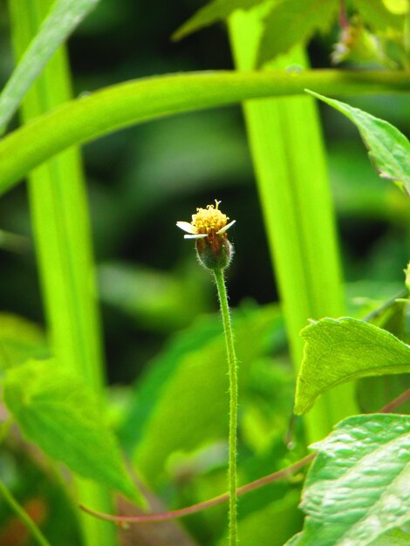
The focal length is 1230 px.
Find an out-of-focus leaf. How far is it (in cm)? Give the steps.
Position in the image: (194, 387)
Opposite edges: (134, 459), (267, 307)
Apparent size = √((267 − 134)² + (459 − 307)²) = 202 px
True size ≈ 5.3 cm
Distance = focal length × true size / apparent size = 1230 × 5.3 / 202 = 32.3 cm
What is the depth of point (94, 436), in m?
0.248
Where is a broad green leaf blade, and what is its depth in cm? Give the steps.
Position in the image: (294, 208)
Opposite edges: (256, 10), (332, 425)
Apparent size = √((332 − 256)² + (425 − 10)²) = 422 px
True size ≈ 10.8 cm
Distance = focal length × true size / apparent size = 1230 × 10.8 / 422 = 31.5 cm
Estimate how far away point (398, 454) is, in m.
0.176
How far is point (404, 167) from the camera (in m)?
0.190
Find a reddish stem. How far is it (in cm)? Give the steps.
Position in the image: (205, 502)
Opposite edges: (85, 511), (313, 457)
Apparent size = √((313 − 85)² + (511 − 457)²) = 234 px
True size ≈ 4.3 cm
Distance = focal length × true size / apparent size = 1230 × 4.3 / 234 = 22.6 cm
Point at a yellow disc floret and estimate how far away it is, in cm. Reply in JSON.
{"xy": [208, 220], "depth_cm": 19.9}
